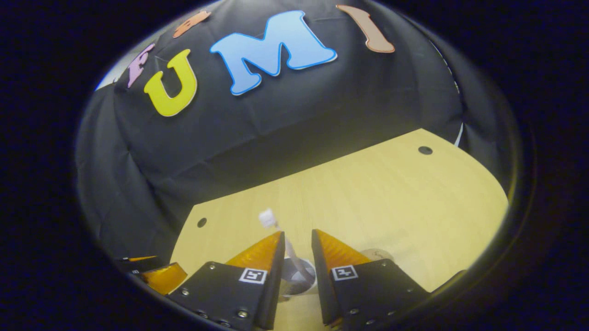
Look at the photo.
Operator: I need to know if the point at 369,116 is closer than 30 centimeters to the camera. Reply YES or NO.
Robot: NO.
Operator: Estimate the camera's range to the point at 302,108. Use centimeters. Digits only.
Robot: 41.8
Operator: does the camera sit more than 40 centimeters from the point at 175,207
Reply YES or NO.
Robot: YES.
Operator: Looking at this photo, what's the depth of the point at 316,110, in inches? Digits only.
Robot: 16.6
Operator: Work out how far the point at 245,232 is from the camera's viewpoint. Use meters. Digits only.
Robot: 0.421
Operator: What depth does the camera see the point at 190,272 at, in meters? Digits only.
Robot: 0.313
